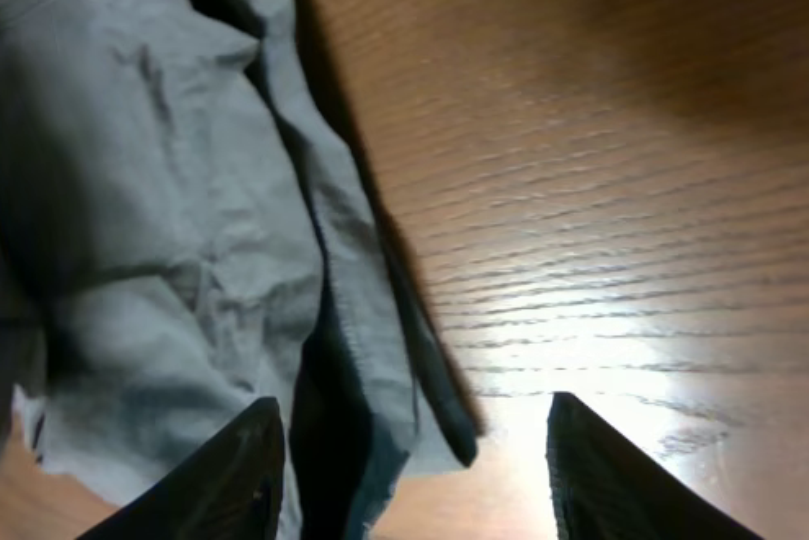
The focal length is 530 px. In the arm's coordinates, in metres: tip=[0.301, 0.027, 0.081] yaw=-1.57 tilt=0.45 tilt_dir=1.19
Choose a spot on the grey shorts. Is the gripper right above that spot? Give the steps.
Grey shorts: pixel (108, 231)
Spot straight below the gripper: (529, 279)
Gap right in the image: about -0.202 m
Gap up in the image: about -0.004 m
Image right, in the arm's axes = (cos(yaw), sin(yaw)) = (cos(-1.57), sin(-1.57)) = (0.001, -1.000)
Image up, in the arm's axes = (-sin(yaw), cos(yaw)) = (1.000, 0.001)
Move = gap right * image right + gap up * image up = -0.202 * (0.001, -1.000) + (-0.004) * (1.000, 0.001) = (-0.004, 0.202) m
Target = tip + move = (0.301, 0.027) + (-0.004, 0.202) = (0.297, 0.229) m
Distance to move = sqrt((-0.004)^2 + 0.202^2) = 0.202 m
Lined up (within 0.02 m)? 0.202 >= 0.02, so no
